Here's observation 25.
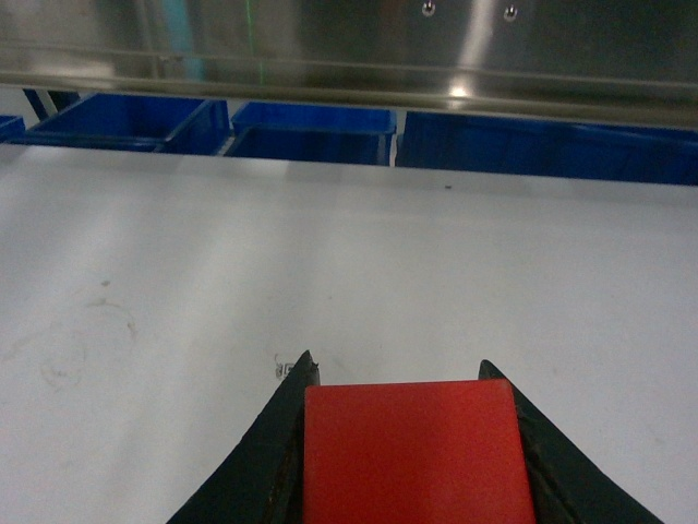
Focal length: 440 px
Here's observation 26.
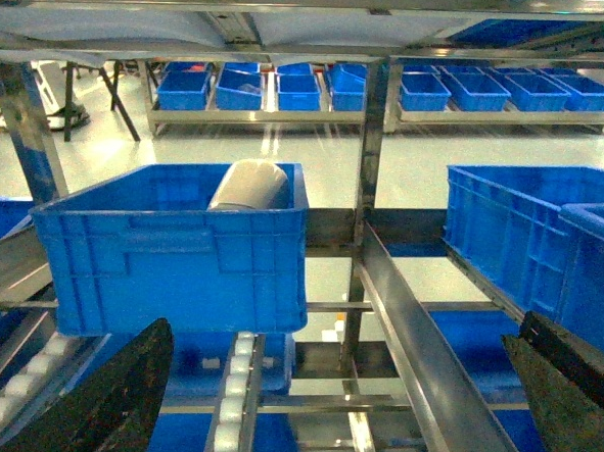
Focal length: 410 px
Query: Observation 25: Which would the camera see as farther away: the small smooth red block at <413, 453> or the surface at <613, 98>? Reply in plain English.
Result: The surface at <613, 98> is the more distant one.
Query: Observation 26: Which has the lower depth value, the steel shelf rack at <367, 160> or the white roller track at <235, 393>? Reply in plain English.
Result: The white roller track, I think.
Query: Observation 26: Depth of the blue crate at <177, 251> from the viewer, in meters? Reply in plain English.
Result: About 0.48 m from the camera.
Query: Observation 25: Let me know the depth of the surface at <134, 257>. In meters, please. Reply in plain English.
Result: Approximately 0.35 m.
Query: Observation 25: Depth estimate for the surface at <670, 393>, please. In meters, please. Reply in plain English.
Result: I'd estimate 0.28 m.
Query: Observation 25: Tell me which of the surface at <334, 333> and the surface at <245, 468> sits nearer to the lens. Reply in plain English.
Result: Closer: the surface at <245, 468>
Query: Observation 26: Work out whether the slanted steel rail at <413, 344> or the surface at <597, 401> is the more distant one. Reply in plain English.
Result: That's the slanted steel rail at <413, 344>.
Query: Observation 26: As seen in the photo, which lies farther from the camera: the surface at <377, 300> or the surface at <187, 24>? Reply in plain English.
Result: The surface at <377, 300> is further away.
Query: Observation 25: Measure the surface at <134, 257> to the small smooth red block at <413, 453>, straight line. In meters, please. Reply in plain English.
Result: My estimate is 0.34 m.
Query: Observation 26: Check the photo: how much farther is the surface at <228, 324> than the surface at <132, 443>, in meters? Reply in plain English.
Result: 0.43 m farther.
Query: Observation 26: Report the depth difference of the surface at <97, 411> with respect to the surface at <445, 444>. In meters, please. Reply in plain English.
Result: -0.32 m, approximately.
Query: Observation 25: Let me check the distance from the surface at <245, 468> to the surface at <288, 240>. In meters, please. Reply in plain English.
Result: Around 0.31 m, point to point.
